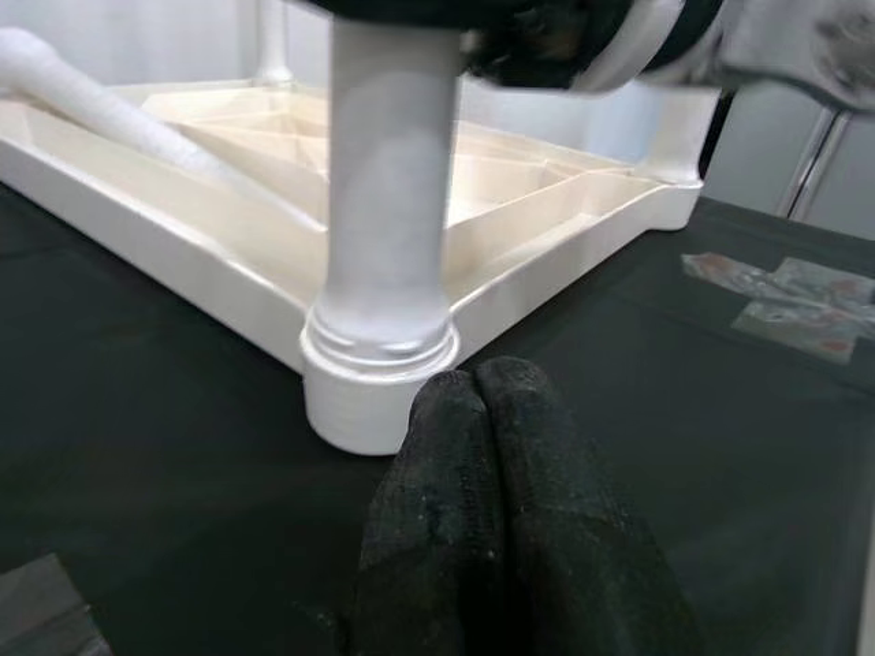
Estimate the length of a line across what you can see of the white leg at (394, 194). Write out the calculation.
Real size ≈ 12.1 cm
Edges: (368, 454), (412, 29)
Size in the image = √((412 - 368)² + (454 - 29)²) = 427 px
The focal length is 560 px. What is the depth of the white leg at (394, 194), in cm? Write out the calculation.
Depth = focal length · real size / size in the image = 560 · 12.1 / 427 = 15.9 cm
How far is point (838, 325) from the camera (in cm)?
33.2
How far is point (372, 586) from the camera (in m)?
0.057
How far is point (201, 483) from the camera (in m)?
0.166
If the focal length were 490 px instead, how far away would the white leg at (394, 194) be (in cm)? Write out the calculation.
Depth = focal length · real size / size in the image = 490 · 12.1 / 427 = 13.9 cm
